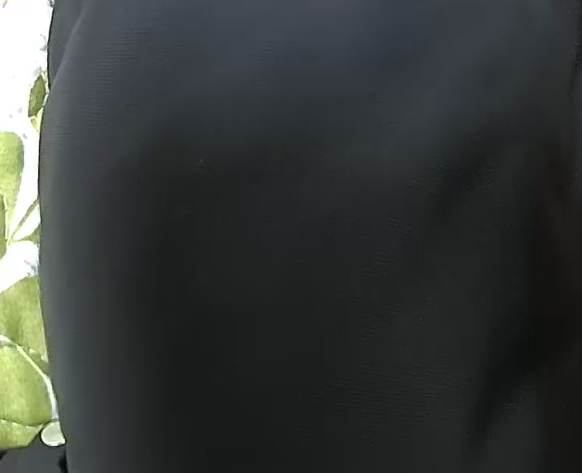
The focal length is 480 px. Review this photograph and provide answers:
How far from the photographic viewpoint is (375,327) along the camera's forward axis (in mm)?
63

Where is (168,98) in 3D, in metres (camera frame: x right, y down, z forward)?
(-0.016, -0.017, 0.056)

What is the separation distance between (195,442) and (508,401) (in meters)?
0.053

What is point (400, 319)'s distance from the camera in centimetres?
6.4

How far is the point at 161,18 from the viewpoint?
0.057 meters

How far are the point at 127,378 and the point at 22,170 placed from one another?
0.209 ft

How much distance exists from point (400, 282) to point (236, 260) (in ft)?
0.075

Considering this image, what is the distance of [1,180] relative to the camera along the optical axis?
0.298 ft

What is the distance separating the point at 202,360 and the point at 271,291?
12mm

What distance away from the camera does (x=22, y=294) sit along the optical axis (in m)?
0.090

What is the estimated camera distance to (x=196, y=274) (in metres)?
0.056

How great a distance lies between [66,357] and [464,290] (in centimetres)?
6.0

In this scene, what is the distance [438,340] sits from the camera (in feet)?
0.217

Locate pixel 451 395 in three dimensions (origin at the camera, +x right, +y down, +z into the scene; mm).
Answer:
(24, 25, 67)

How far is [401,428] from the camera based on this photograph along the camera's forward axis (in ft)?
0.207

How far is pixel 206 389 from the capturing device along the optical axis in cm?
5.5

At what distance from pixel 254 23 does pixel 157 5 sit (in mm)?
14

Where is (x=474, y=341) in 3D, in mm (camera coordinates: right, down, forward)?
(28, 17, 69)
